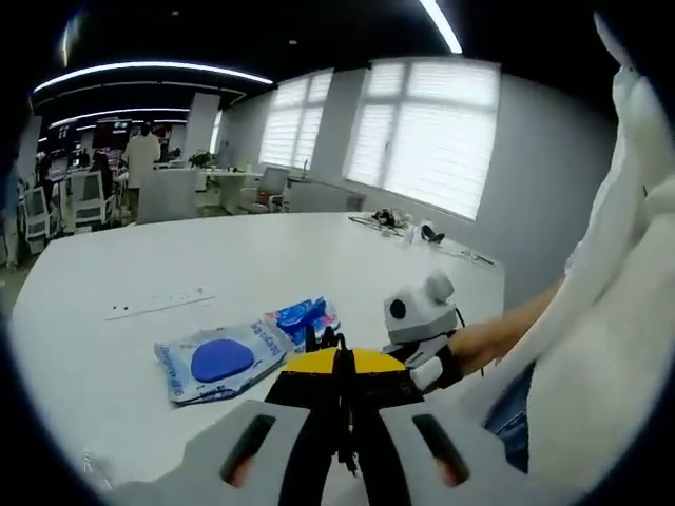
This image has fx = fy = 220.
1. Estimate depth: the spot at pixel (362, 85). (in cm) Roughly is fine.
236cm
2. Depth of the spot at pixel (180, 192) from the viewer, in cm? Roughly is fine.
118cm
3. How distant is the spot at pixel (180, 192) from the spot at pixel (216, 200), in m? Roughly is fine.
3.21m
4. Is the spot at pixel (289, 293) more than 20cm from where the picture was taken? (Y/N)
Y
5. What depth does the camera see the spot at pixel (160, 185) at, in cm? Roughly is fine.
106cm
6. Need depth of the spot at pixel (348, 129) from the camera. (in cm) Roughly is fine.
261cm
